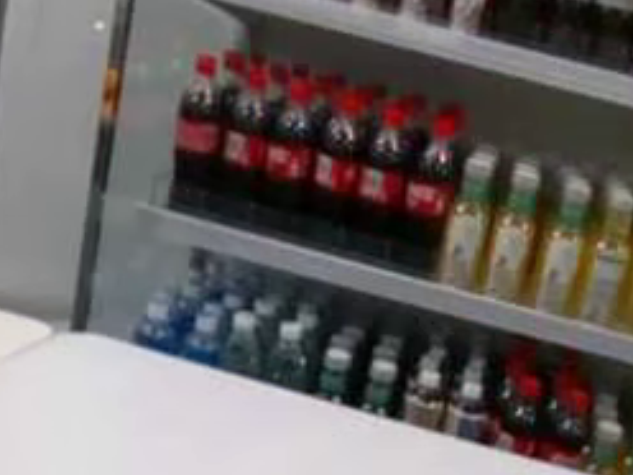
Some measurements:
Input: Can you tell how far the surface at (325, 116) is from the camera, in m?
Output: 1.298 m
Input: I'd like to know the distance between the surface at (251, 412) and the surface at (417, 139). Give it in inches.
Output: 32.1 in
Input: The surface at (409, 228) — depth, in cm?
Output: 128.1 cm
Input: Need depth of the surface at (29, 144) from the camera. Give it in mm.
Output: 2090 mm
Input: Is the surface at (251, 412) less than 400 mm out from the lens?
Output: no
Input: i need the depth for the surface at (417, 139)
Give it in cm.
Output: 127.6 cm
